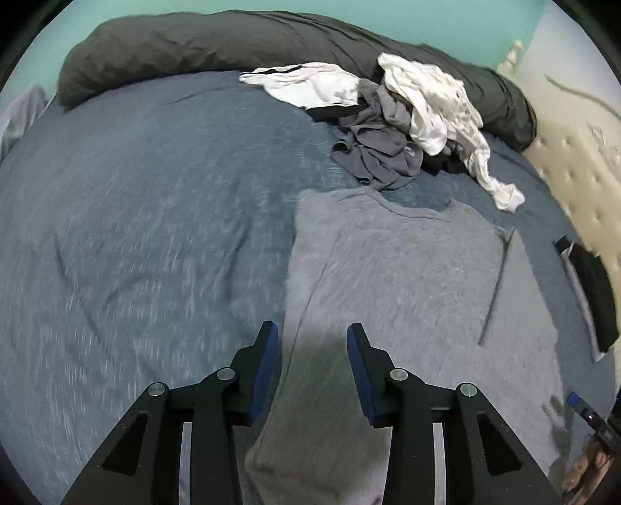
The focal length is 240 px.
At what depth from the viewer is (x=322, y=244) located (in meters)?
0.216

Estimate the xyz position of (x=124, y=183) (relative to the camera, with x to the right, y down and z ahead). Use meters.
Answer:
(-0.233, -0.100, 0.219)

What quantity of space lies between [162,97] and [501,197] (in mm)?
771

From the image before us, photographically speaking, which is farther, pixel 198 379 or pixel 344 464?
pixel 198 379

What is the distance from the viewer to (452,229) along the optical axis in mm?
292

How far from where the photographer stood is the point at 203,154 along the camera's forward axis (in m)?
0.266

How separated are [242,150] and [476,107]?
820 mm

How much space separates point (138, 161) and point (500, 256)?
544 mm

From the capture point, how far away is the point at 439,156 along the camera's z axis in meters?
0.366

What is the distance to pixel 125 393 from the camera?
119 millimetres

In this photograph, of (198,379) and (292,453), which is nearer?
(292,453)

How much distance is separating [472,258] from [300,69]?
0.545 meters

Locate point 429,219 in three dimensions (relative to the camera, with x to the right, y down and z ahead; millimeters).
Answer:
(158, -59, 287)

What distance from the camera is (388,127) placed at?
35.3 cm

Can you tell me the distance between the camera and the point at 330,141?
1.126ft

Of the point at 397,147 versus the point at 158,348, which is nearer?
the point at 158,348

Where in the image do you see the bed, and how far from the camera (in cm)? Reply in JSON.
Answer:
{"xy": [136, 233], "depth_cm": 19.2}

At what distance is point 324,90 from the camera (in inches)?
15.26
